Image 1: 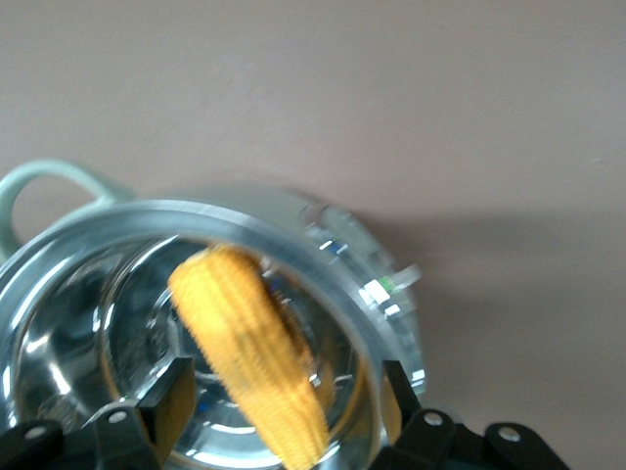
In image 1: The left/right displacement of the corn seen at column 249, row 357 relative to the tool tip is 1.1 in to the left.
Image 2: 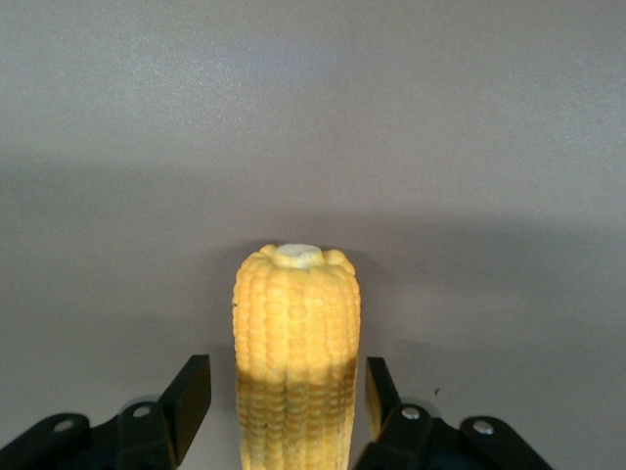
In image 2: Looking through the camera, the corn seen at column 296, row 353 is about 5.3 in away.
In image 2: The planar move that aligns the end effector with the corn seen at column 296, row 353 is 0.1 in to the right and 0.9 in up.
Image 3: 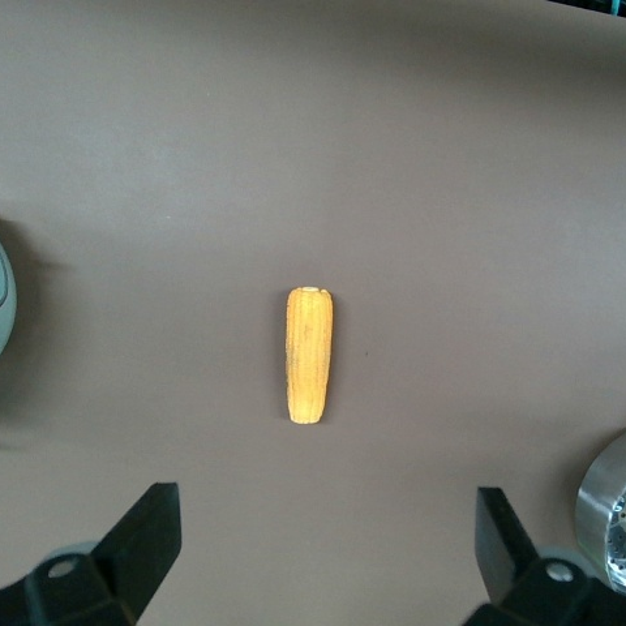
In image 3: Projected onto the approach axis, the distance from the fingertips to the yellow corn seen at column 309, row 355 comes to 15.4 in.
